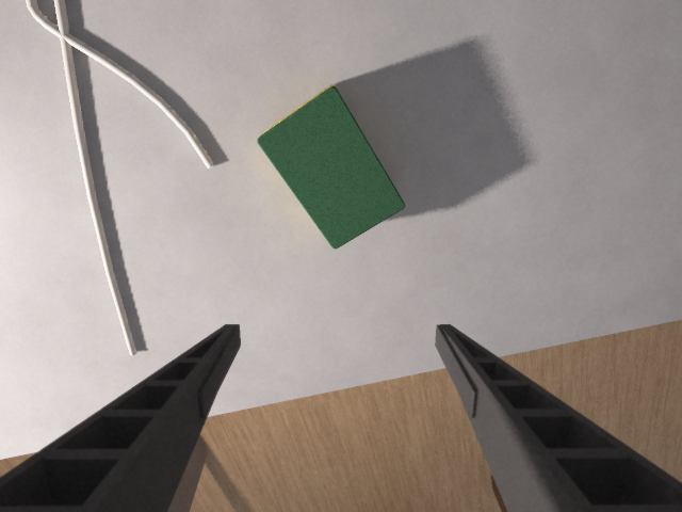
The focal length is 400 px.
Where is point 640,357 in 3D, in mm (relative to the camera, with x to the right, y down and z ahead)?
(1199, 407, 1582)

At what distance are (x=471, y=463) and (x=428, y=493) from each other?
268 millimetres

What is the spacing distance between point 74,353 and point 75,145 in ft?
0.61

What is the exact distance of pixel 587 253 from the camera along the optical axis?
32.4cm

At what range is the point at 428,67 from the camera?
262 mm

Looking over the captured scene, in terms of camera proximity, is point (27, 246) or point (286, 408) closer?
point (27, 246)

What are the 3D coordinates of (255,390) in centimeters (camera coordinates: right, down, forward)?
(-8.1, 12.7, 37.4)

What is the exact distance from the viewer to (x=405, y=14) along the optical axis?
0.25 meters

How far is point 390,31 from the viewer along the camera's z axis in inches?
9.92

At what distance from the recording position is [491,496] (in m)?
1.92

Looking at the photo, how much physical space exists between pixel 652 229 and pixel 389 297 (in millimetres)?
217

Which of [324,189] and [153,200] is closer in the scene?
[324,189]

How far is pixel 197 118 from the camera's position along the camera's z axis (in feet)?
0.89

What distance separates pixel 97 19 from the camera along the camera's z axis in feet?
0.80

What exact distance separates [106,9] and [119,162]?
0.09 metres

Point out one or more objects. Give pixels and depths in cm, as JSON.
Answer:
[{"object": "sponge", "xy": [331, 168], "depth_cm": 25.1}]

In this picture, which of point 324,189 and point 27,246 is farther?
point 27,246

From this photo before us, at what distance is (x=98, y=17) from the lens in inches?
9.59
